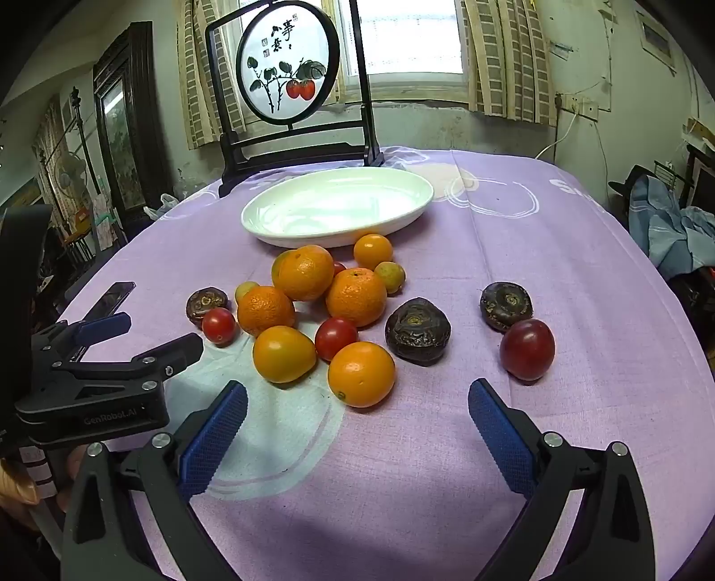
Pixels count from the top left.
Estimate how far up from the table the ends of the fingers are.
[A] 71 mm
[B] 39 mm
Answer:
[B]
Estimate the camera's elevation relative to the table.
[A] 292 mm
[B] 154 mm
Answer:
[B]
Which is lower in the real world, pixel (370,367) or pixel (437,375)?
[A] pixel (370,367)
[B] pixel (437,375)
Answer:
[B]
